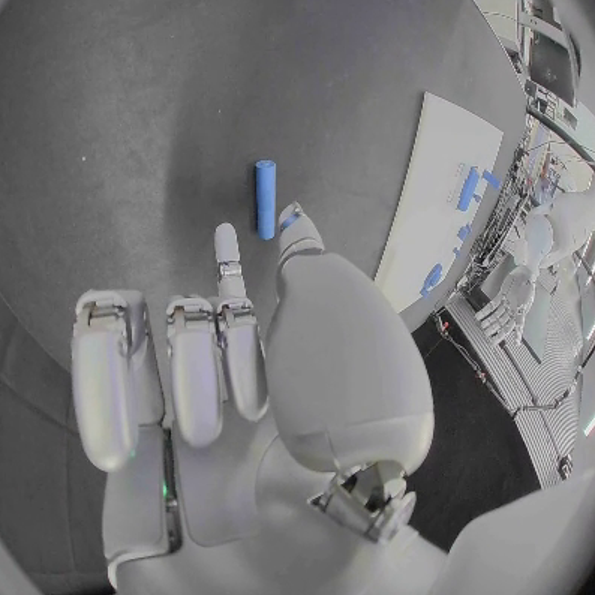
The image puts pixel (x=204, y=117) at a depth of 100 mm.
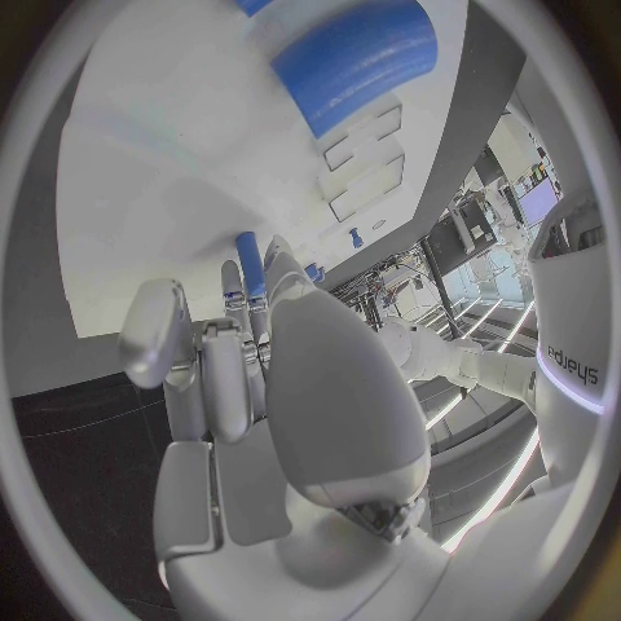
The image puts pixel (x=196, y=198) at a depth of 88 mm.
